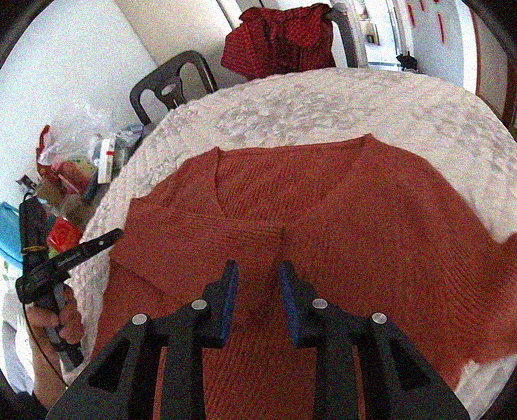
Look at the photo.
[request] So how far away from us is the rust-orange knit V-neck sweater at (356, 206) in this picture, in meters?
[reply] ~0.132 metres
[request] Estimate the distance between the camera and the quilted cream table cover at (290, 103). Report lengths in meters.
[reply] ~0.273 metres
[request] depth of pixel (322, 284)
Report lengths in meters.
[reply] ~0.113 metres
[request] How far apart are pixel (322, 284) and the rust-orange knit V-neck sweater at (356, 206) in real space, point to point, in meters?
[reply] ~0.061 metres
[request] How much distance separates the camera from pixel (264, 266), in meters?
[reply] ~0.132 metres
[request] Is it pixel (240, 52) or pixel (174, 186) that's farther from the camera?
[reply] pixel (240, 52)
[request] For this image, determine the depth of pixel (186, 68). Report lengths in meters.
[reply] ~0.555 metres
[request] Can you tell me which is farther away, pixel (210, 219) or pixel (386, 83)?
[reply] pixel (386, 83)
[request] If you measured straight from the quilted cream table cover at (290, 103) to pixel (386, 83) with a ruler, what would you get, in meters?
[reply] ~0.183 metres
